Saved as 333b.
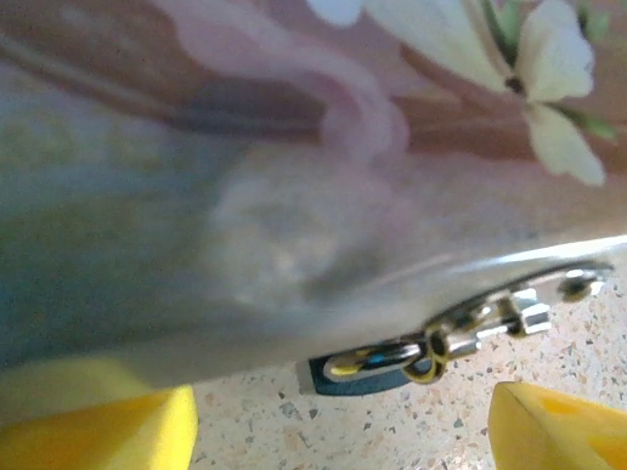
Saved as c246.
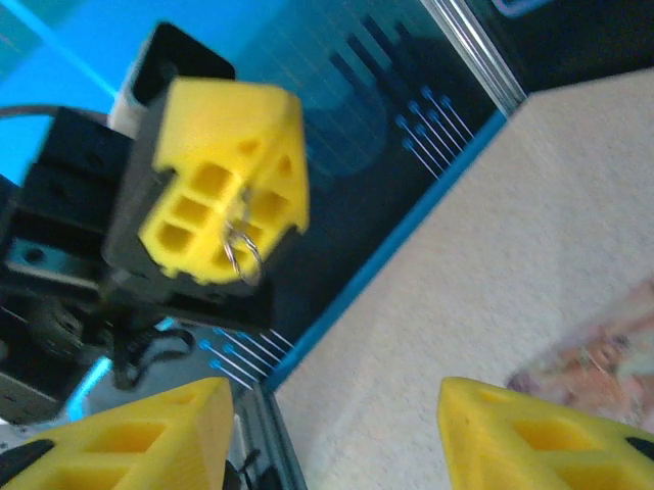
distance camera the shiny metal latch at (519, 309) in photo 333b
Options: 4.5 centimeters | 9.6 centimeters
4.5 centimeters
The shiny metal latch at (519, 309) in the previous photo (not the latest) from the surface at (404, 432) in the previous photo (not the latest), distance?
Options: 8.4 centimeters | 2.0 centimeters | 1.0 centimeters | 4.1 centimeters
8.4 centimeters
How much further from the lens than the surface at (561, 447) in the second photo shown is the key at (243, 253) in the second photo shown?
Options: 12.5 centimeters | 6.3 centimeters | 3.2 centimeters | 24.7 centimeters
6.3 centimeters
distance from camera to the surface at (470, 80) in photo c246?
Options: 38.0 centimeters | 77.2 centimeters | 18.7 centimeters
77.2 centimeters
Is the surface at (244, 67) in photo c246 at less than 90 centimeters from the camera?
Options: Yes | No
Yes
